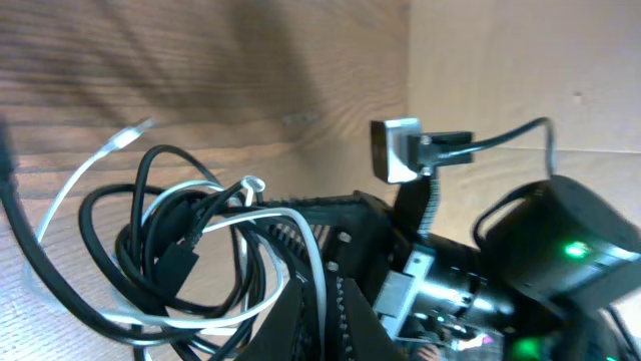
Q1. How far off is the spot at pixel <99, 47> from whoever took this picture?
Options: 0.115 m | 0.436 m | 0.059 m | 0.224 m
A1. 0.224 m

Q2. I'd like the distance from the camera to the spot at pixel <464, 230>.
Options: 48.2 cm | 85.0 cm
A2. 85.0 cm

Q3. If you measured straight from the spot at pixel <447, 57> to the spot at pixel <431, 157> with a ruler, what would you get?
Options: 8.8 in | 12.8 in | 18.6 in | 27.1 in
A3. 27.1 in

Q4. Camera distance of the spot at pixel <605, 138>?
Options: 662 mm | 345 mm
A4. 662 mm

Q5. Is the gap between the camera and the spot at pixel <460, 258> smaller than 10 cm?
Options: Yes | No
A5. No

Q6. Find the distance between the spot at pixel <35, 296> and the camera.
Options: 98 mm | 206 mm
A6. 206 mm

